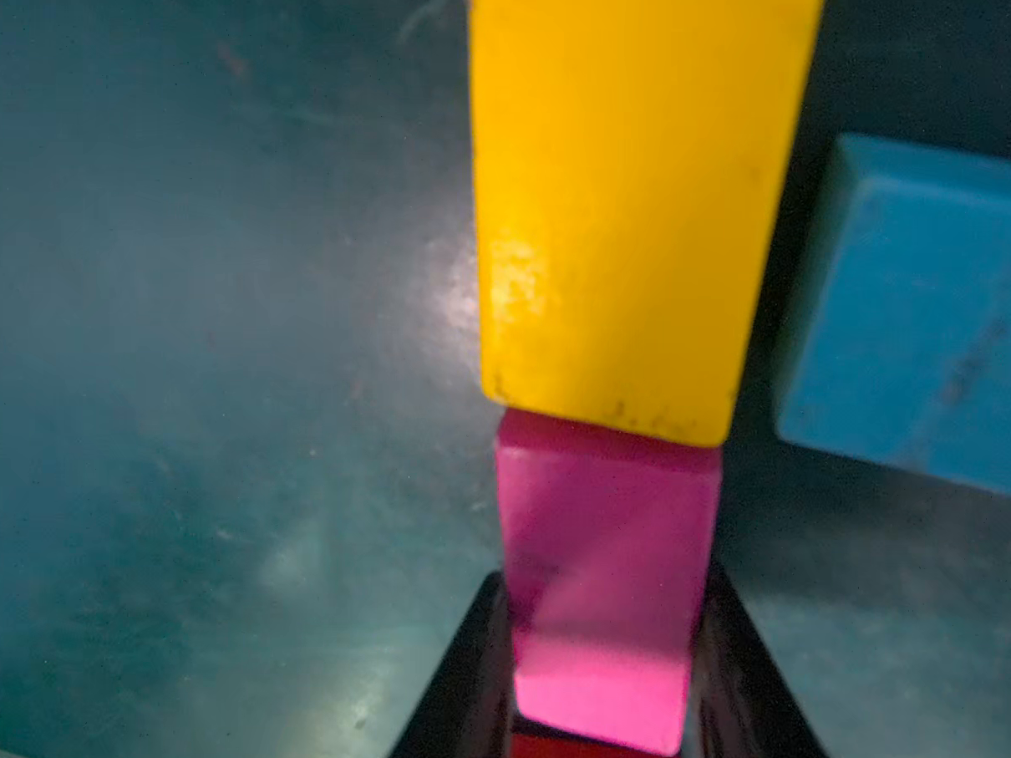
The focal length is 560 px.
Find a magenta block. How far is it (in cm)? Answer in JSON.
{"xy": [604, 498], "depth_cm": 7.3}
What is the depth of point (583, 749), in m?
0.12
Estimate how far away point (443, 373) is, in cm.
9.0
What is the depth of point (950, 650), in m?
0.09
